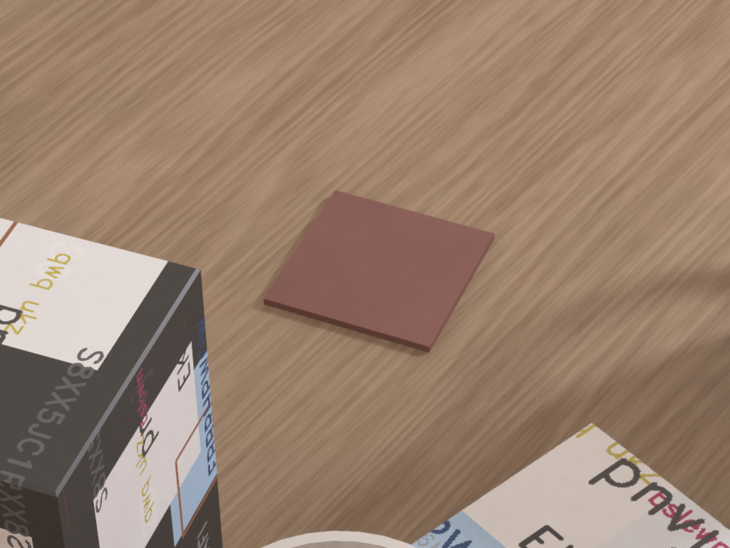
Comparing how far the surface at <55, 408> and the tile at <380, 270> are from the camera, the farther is the tile at <380, 270>.
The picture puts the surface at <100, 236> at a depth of 76.1 cm.
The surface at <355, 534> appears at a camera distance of 53.8 cm.
